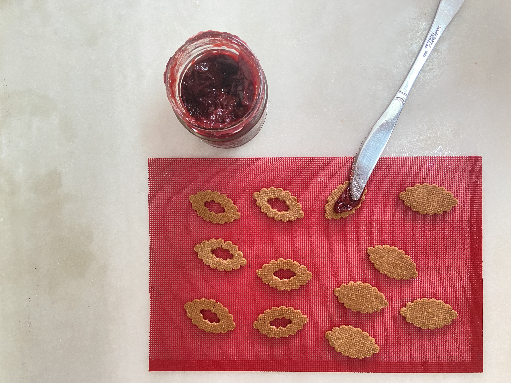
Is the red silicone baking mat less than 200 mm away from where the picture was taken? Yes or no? no
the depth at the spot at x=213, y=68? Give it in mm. 346
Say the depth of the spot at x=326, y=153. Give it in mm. 402
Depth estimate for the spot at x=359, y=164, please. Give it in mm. 392
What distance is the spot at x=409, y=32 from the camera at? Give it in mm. 398
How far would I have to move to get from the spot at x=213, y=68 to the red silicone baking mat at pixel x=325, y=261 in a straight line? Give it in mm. 199
